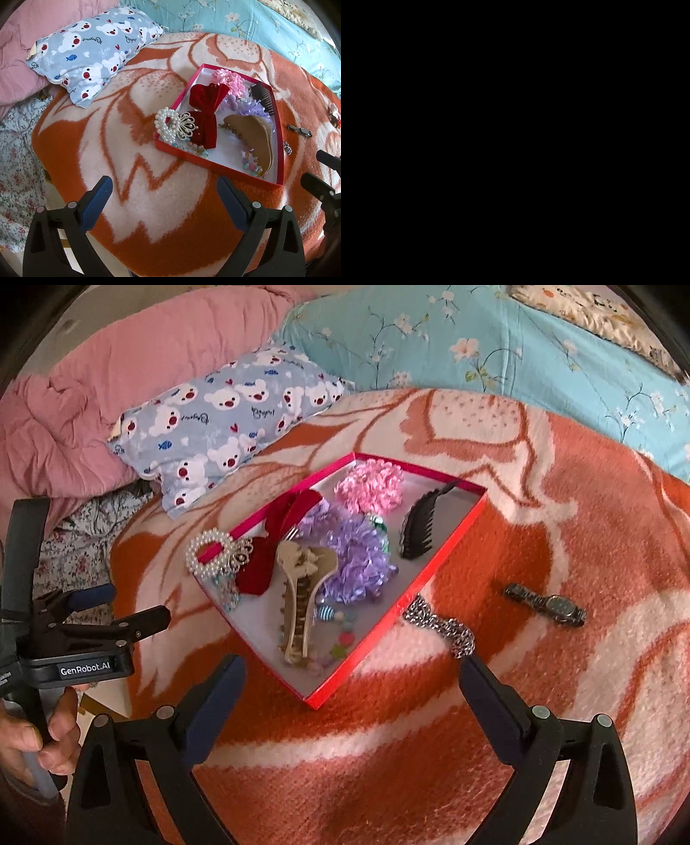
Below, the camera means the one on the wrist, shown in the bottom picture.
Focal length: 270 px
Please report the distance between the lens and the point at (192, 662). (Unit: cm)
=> It's roughly 20.6 cm from the lens.
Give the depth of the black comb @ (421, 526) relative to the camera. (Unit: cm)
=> Estimated at 24.8 cm.
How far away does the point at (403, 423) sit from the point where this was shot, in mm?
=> Depth: 449 mm.
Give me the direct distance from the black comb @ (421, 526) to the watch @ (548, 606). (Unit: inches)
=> Roughly 5.6 in in a straight line.
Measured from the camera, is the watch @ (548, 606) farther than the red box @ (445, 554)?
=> nope
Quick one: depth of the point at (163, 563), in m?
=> 0.332 m.
